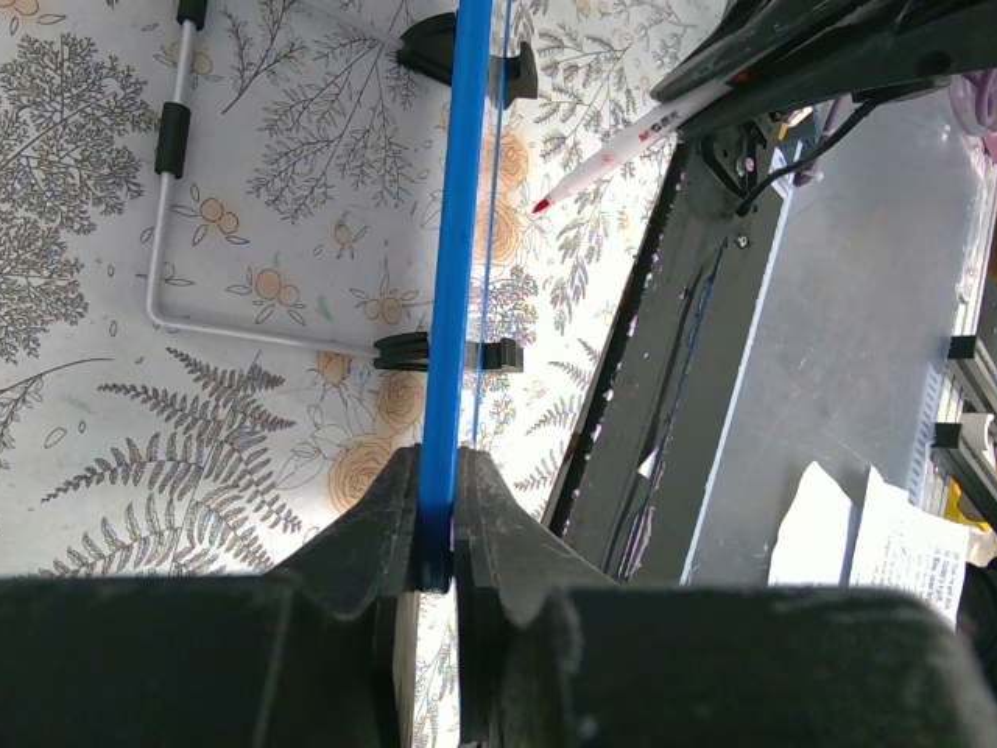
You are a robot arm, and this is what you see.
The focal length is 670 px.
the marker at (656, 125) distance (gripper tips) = 16 cm
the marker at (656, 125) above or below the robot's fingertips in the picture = above
